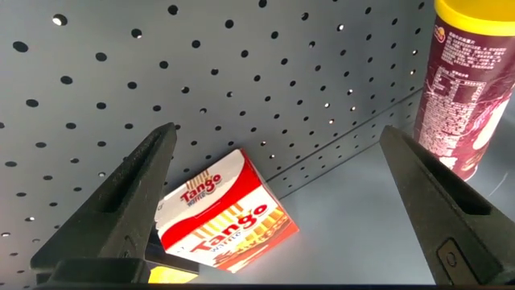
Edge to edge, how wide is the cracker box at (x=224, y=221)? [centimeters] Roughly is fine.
It's about 10 centimeters across.

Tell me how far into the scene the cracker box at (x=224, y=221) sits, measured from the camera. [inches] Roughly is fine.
I'd say 9 inches.

